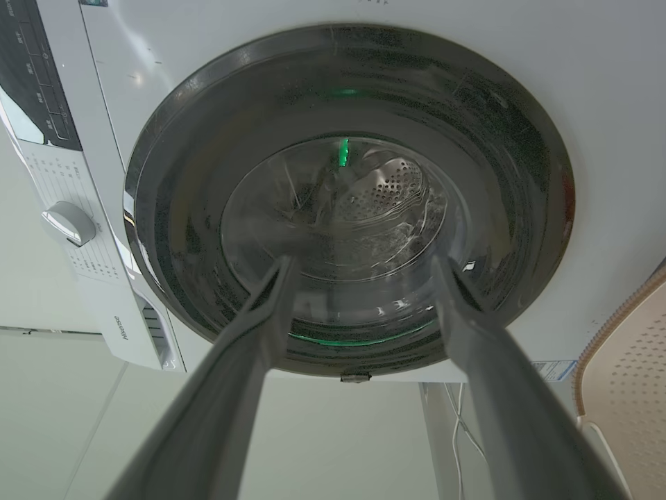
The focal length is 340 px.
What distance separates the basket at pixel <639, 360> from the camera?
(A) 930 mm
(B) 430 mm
B
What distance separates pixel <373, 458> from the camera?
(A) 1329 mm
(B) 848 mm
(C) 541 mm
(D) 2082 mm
A
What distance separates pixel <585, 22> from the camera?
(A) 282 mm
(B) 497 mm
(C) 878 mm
A
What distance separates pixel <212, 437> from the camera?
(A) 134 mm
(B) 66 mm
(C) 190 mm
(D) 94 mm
B
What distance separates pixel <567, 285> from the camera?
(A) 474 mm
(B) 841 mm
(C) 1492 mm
A
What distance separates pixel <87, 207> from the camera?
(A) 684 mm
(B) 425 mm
B
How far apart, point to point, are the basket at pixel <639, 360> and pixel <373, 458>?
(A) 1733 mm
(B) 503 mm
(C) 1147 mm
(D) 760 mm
C
